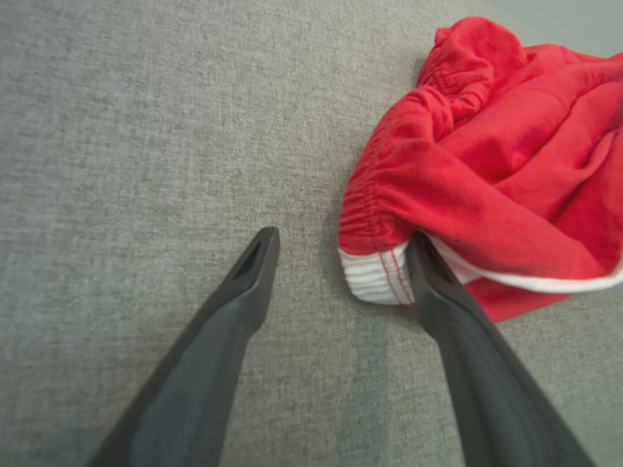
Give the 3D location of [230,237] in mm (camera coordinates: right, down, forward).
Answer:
(-24, 1, 98)

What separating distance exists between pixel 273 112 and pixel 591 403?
0.624 ft

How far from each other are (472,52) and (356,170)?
92mm

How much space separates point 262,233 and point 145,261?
0.106 feet

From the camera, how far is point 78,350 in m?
0.077

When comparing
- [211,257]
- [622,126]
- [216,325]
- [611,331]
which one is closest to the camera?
[216,325]

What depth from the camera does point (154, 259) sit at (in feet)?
0.291

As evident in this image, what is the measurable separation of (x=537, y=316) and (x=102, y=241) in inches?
6.55

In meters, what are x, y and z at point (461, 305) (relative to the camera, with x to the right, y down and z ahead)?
(0.035, 0.017, 0.072)

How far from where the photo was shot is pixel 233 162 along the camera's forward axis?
0.107 m

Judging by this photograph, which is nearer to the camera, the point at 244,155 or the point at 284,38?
the point at 244,155

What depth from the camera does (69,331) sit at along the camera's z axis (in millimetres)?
77

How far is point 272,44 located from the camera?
135 mm

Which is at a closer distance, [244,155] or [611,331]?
[244,155]

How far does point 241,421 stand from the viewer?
85 millimetres

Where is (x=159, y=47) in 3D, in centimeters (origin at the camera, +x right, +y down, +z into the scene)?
(-5.5, -6.7, 11.4)

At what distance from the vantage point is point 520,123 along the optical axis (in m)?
0.118

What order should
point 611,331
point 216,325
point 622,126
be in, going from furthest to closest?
point 611,331, point 622,126, point 216,325

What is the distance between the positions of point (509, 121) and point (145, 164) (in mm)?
131

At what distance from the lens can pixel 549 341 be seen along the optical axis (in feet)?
0.433

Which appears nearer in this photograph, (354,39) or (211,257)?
(211,257)

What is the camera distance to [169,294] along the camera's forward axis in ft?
0.286

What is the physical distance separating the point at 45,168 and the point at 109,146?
1.7 cm
